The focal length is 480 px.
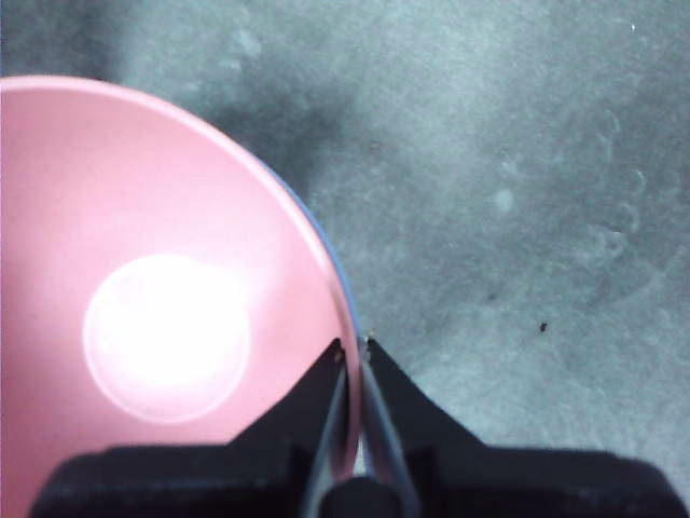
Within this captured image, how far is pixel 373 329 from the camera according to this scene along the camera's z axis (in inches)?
7.92

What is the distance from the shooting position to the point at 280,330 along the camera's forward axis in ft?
0.524

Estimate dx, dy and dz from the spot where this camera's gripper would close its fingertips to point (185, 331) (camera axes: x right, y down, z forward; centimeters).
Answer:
(-5.9, 0.0, 3.8)

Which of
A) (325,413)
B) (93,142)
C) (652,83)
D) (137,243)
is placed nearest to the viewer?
(325,413)

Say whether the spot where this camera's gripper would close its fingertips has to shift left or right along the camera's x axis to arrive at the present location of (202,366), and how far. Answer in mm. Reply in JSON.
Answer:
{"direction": "left", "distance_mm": 54}

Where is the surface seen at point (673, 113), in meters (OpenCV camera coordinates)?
(0.132, -0.059, 0.201)

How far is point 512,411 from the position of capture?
0.202 m

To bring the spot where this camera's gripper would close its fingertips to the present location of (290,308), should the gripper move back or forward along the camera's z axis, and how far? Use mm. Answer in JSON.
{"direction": "forward", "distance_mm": 21}

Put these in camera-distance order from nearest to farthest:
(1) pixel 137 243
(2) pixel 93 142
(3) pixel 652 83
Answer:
(2) pixel 93 142, (1) pixel 137 243, (3) pixel 652 83

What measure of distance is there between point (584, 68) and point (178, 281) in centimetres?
18.1

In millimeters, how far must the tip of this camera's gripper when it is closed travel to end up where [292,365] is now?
29

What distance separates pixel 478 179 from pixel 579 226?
0.046 m

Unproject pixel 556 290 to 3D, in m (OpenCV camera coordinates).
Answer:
(0.084, 0.014, 0.202)

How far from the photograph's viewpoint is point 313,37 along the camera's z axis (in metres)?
0.202

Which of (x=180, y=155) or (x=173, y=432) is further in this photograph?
(x=173, y=432)

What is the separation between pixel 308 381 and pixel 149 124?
0.263 ft

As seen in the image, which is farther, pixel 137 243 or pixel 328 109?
pixel 328 109

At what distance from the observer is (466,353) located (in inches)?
7.96

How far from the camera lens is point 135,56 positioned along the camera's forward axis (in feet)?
0.665

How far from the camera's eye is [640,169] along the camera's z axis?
0.201 metres

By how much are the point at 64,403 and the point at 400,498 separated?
0.136 metres

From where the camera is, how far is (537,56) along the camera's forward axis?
0.201 metres

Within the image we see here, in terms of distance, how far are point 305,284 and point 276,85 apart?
0.325 ft

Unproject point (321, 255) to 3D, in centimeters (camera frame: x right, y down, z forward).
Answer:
(-0.7, -0.1, 11.0)

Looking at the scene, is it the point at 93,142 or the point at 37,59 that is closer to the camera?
the point at 93,142

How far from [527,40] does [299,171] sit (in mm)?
108

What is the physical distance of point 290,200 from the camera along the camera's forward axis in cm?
11.0
